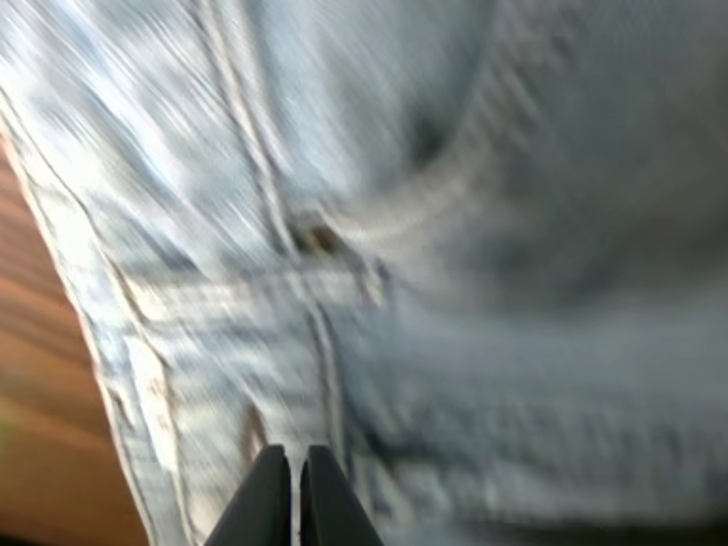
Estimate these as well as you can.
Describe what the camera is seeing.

The view is a blurry close-up of light blue denim with visible seams and stitching, filling most of the frame. A brown, wood-like surface shows along the left side. Two dark gripper tips poke in at the bottom edge.

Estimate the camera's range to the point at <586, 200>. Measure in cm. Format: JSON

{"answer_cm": 11.4}

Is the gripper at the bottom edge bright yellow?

No, it's black.

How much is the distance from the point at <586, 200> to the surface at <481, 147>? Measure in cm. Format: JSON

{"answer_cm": 2.2}

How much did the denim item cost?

Can't tell from the photo.

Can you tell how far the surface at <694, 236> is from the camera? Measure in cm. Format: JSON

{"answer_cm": 11.8}

